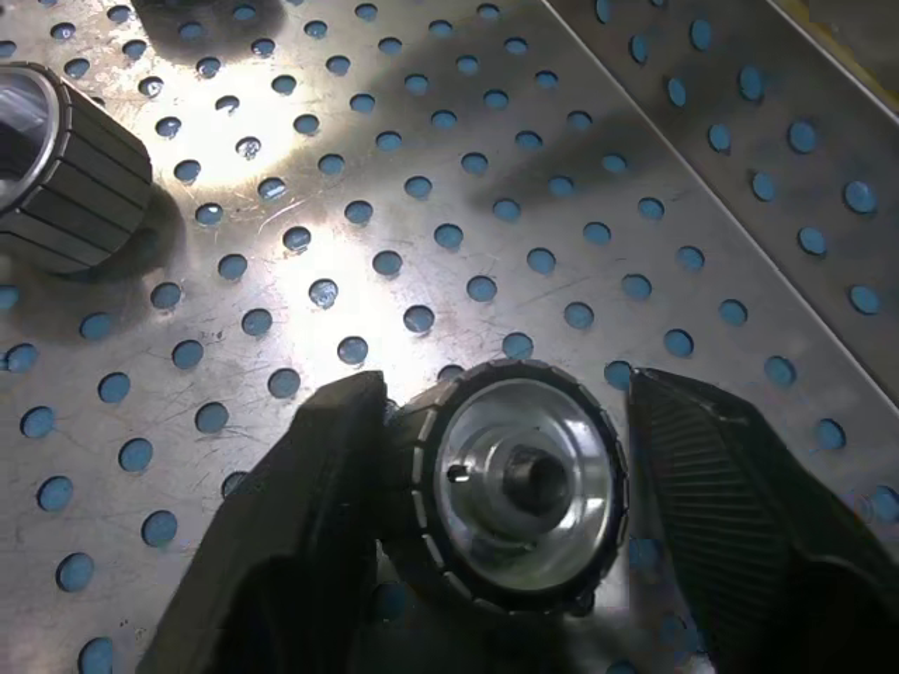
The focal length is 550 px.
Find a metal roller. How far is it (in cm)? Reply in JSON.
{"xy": [524, 486], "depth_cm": 7.9}
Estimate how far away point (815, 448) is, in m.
0.10
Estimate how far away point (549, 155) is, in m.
0.13
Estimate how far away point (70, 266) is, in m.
0.11
